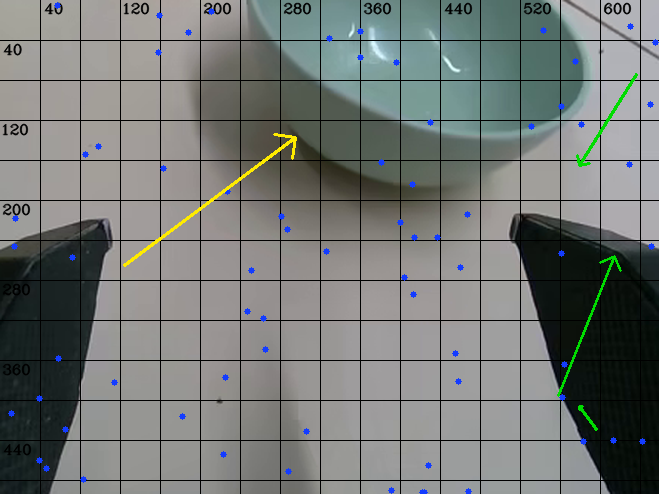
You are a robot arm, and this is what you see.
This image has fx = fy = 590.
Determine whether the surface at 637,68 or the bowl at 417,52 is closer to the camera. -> The bowl at 417,52.
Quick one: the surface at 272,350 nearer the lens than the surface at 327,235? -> Yes.
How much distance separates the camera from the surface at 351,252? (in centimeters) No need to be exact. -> 21 centimeters.
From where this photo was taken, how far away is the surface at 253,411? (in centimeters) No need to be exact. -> 18 centimeters.
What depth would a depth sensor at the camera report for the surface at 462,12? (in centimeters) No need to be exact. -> 27 centimeters.
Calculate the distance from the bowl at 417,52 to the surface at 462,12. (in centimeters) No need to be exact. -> 3 centimeters.
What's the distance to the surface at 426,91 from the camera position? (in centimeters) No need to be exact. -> 27 centimeters.
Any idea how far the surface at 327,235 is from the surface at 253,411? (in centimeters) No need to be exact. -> 7 centimeters.
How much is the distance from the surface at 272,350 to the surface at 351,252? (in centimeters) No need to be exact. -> 5 centimeters.
